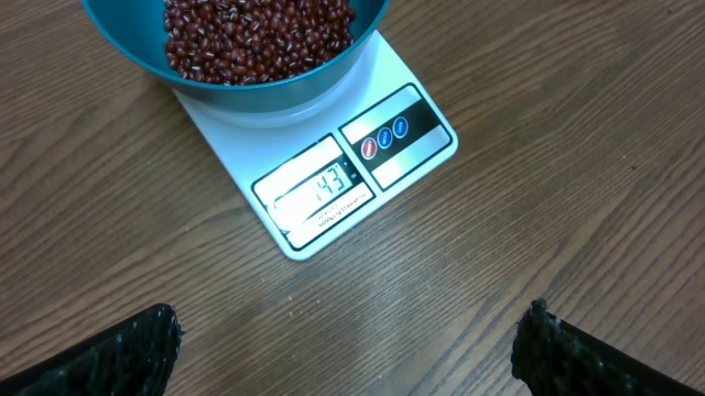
Question: Figure out whether the blue bowl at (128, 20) lies left or right of the hand.
Answer: left

Question: Determine the left-right offset of the white scale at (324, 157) from the fingertips. Report lengths in cm.
Answer: left by 2.0

Question: Depth to the white scale, please. Report lengths in cm. Digits only.
Answer: 24.9

Question: How deep is the blue bowl relative to the fingertips, in the gripper's pointing direction? Report lengths in cm. Digits only.
Answer: 15.8

Question: Looking at this wrist-camera photo, should the end effector go up or down to be pointed right at the blue bowl?
Answer: up

